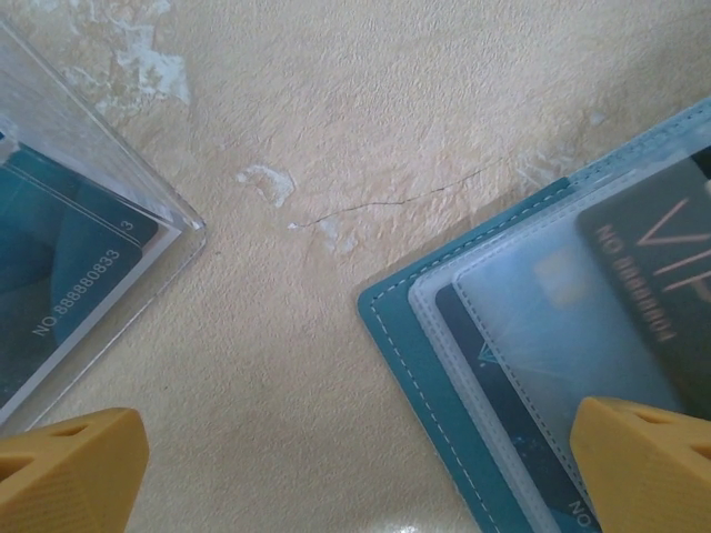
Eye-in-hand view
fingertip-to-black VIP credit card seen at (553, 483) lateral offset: Right 1.7 in
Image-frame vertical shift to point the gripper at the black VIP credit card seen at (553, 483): Down
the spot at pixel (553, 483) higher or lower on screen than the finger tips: Lower
